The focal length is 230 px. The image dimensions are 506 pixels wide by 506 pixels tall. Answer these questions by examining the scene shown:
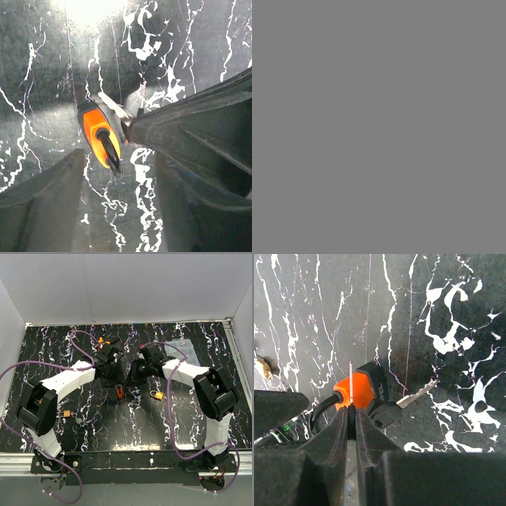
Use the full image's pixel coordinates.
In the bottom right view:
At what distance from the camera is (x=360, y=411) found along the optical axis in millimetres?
132

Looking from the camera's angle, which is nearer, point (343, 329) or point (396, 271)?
point (396, 271)

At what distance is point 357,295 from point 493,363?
0.104m

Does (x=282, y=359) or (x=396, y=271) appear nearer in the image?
(x=396, y=271)

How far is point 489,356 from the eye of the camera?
131mm

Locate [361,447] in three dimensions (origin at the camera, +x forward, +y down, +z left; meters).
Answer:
(0.082, 0.025, 0.007)

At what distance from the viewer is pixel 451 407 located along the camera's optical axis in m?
0.162

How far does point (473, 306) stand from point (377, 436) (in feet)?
0.277

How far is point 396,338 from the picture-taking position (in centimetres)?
16.6

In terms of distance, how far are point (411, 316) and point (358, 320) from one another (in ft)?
0.161

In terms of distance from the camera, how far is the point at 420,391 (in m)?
0.168

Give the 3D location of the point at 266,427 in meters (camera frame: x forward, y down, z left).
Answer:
(0.159, 0.035, 0.084)

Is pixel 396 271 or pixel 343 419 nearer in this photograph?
pixel 343 419

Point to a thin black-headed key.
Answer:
(350, 385)

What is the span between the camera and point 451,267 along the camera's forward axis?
123 mm

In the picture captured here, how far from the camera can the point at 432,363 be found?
0.512ft

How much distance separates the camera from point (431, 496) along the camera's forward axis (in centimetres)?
3.1

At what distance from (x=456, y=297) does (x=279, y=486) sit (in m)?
0.127
